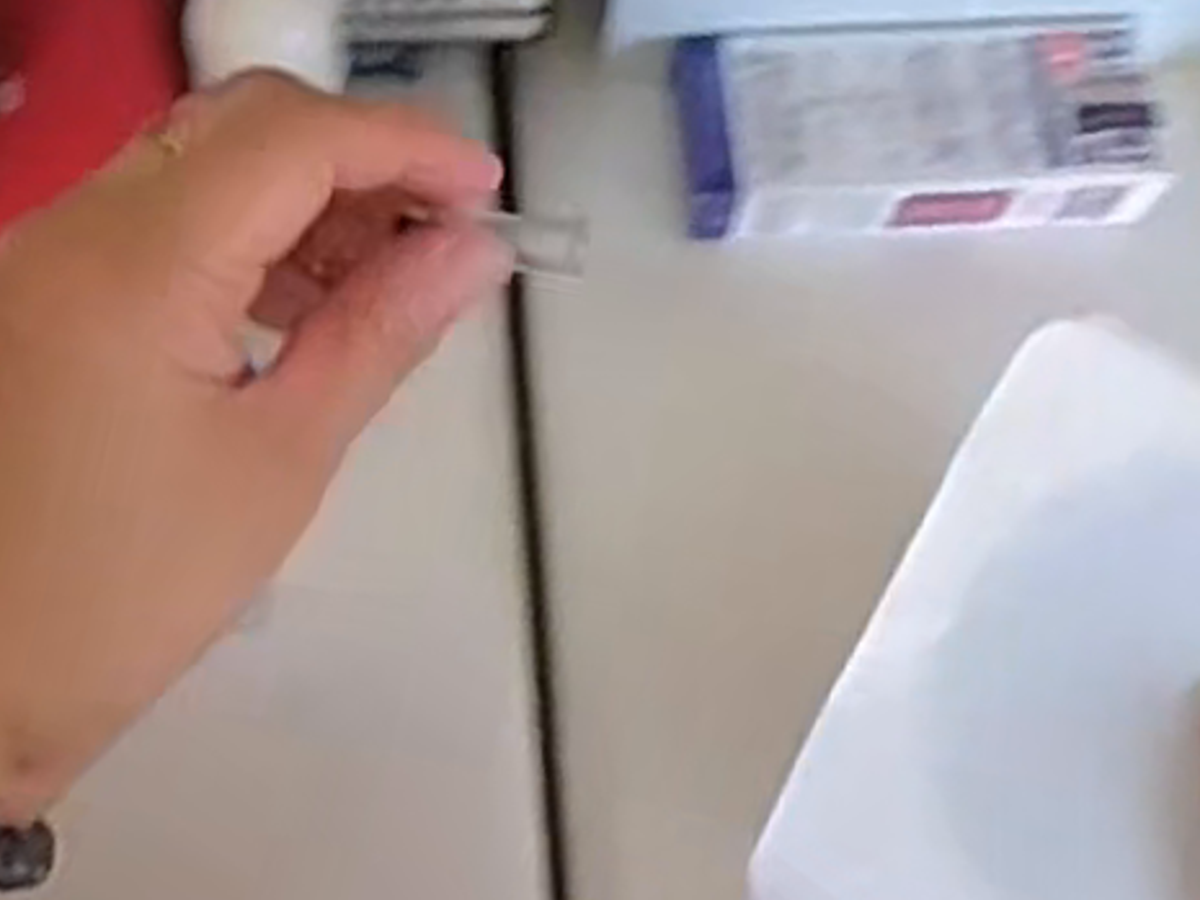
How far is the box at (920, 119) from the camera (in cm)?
51.9
